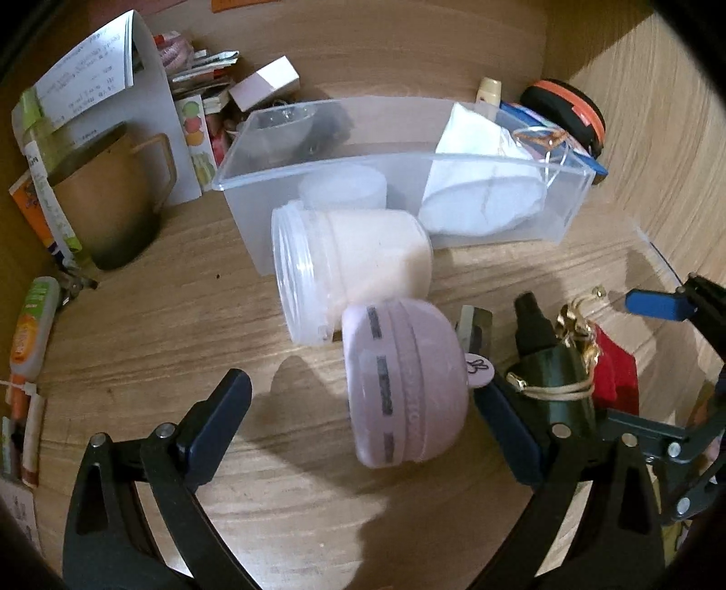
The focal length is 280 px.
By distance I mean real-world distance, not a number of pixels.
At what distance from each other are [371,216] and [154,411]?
15.9 centimetres

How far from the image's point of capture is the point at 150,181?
19.1 cm

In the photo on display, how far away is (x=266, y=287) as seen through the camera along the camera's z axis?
6.75 inches

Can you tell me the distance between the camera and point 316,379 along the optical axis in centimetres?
13.4

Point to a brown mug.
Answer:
[109, 204]

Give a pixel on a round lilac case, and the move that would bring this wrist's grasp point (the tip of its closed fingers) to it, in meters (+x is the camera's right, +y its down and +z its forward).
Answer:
(404, 386), offset (0.011, -0.010, -0.060)

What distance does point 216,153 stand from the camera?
0.23 m

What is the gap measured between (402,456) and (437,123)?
0.31 m

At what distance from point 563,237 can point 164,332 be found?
1.104 feet

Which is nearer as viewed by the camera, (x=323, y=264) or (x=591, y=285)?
(x=323, y=264)

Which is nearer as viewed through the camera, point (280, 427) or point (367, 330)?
point (367, 330)

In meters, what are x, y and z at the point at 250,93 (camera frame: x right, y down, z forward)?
(-0.119, -0.212, 0.222)

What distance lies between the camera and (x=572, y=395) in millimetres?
87

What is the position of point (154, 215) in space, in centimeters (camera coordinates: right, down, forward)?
(-19.6, -7.3, 20.1)

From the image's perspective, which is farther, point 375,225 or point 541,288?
point 541,288

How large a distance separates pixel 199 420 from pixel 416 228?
4.69 inches

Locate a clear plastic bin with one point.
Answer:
[567,200]

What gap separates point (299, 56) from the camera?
254mm

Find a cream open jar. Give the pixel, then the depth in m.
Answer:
(350, 268), 0.108 m

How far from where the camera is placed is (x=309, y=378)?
5.28 inches

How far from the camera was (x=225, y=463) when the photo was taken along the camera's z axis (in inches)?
4.05
